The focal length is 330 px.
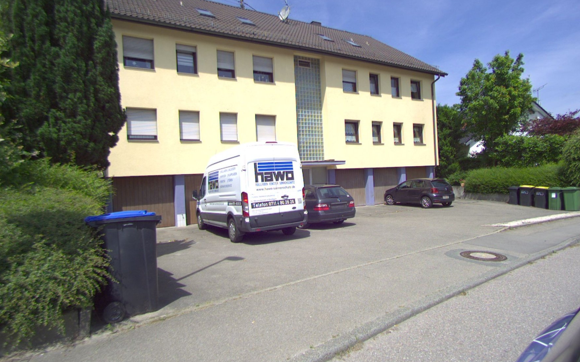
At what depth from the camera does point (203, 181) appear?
12083mm

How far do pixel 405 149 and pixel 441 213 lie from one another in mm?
7074

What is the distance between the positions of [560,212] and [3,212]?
17318 millimetres

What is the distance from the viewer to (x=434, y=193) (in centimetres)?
1612

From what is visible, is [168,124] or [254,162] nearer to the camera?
[254,162]

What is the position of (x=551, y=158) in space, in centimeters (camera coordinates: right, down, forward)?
(1404, -119, 1792)

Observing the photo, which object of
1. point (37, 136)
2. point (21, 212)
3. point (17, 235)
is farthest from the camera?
point (37, 136)

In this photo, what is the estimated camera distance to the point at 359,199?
1894 cm

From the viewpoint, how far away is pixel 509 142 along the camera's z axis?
64.5 ft

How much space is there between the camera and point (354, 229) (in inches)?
407

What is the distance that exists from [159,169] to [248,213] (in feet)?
20.5

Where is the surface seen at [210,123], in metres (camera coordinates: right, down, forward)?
(-3.49, -2.39, 14.14)

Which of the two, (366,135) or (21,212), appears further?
(366,135)

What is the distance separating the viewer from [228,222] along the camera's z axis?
9712mm

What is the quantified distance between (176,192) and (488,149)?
20.0 meters

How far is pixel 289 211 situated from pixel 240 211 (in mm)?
1338

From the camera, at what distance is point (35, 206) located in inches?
141

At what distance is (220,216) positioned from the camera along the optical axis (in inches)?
404

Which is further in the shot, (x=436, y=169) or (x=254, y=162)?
(x=436, y=169)

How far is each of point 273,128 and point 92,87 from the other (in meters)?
10.3

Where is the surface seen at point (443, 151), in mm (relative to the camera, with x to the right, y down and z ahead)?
(10333, -1905, 22258)

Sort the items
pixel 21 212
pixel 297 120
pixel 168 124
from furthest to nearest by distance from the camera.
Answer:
1. pixel 297 120
2. pixel 168 124
3. pixel 21 212

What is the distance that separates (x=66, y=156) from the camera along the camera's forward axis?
5715 mm
